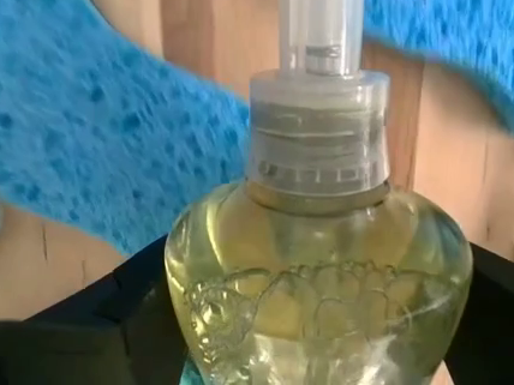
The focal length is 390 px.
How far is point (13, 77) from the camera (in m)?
0.110
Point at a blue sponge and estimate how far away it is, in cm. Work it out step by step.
Location: (97, 134)
Opposite edges: (10, 200), (135, 47)
Size in the image = √((135 − 10)² + (200 − 47)²) = 198 px
True size ≈ 6.1 cm
Depth = focal length × true size ÷ size in the image = 390 × 6.1 ÷ 198 = 12.0 cm
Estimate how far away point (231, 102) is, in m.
0.121
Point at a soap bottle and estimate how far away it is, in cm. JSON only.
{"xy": [320, 263], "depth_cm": 6.7}
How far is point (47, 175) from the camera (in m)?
0.118
